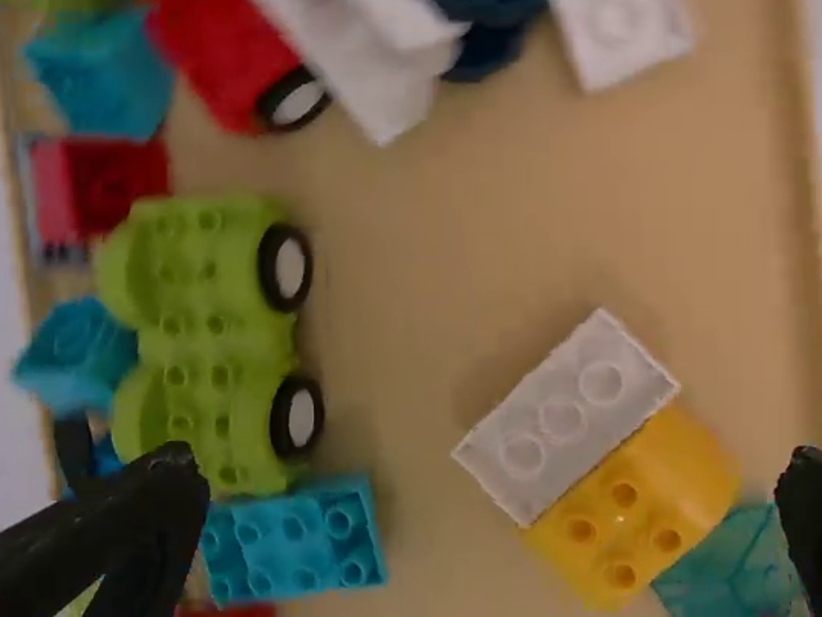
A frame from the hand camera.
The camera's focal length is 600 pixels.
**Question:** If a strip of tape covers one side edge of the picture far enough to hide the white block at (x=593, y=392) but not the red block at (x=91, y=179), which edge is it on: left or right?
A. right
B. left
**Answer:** A. right

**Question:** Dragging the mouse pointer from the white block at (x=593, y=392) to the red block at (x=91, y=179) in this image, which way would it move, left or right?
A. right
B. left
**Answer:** B. left

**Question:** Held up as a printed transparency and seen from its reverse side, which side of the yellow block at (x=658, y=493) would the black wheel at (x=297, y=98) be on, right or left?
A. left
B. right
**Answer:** B. right

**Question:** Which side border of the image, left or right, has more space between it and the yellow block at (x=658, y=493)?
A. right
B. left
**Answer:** B. left

